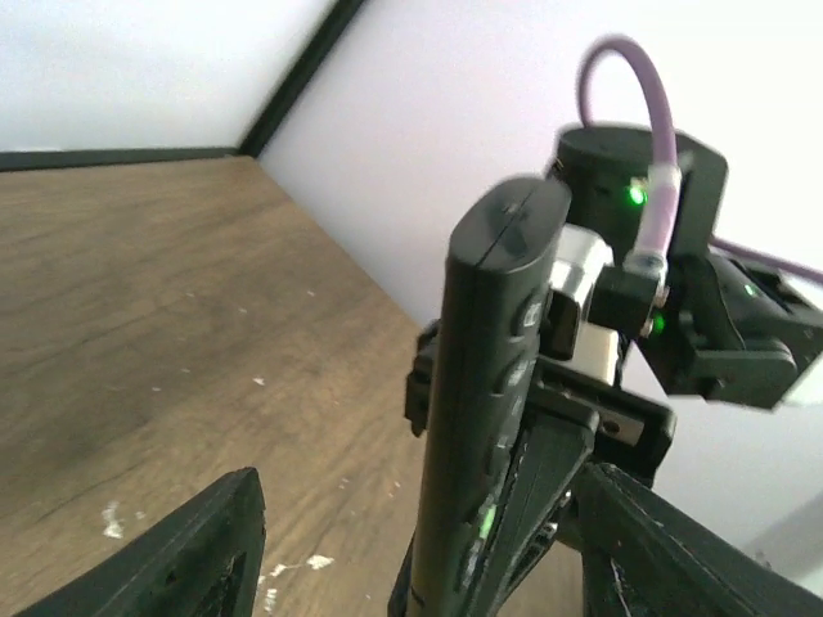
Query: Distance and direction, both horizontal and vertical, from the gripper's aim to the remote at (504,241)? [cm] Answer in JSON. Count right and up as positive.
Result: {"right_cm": 1.3, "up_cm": 5.0}
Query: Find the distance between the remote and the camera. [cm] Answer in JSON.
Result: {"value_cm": 7.5}
